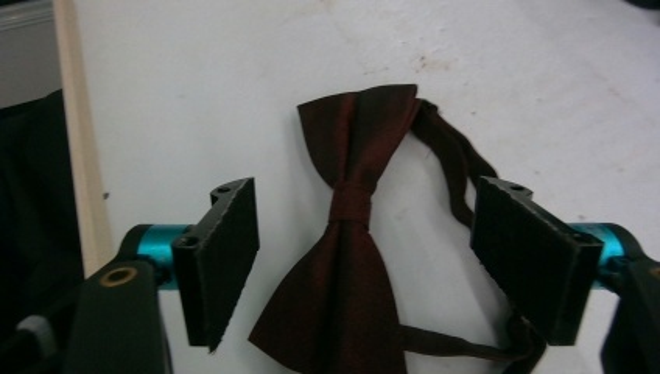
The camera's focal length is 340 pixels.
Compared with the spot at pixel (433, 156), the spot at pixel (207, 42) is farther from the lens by 2.6 centimeters.
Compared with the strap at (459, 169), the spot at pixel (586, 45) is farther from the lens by 3.7 centimeters.
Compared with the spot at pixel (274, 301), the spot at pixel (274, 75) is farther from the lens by 7.4 centimeters.
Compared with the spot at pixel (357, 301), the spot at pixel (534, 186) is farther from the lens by 5.9 centimeters.
